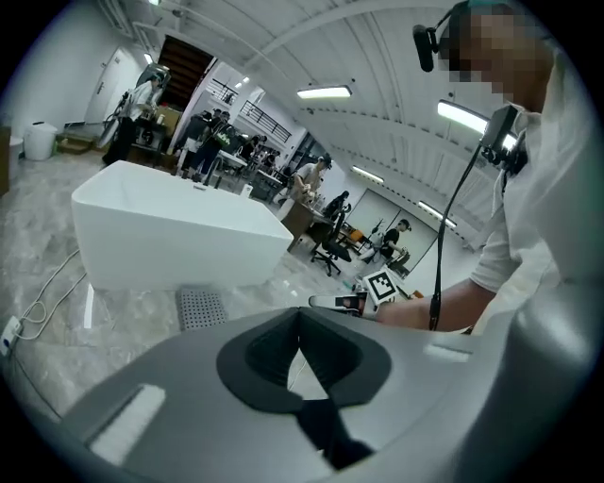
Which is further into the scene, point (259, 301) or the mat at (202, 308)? point (259, 301)
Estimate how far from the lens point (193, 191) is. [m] 0.893
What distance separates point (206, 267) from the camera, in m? 0.822
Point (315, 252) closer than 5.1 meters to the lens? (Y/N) Y
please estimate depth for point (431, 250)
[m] 3.959
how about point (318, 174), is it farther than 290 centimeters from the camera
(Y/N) N
